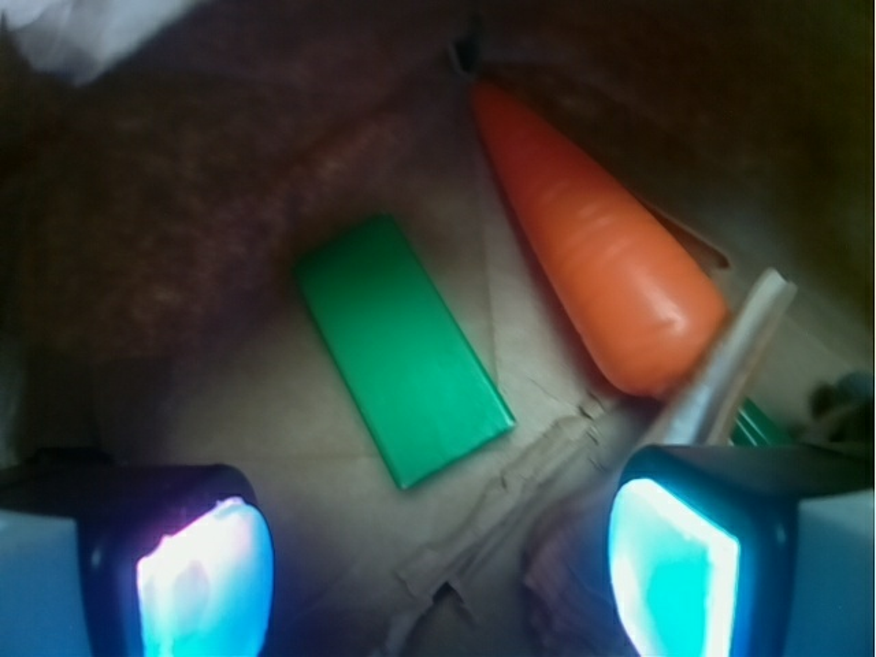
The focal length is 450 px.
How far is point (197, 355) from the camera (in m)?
0.122
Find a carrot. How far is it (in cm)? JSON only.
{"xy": [646, 311], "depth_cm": 9.1}
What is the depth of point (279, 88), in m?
0.101
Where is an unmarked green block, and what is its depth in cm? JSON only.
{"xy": [430, 404], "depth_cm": 10.1}
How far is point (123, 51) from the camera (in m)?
0.079
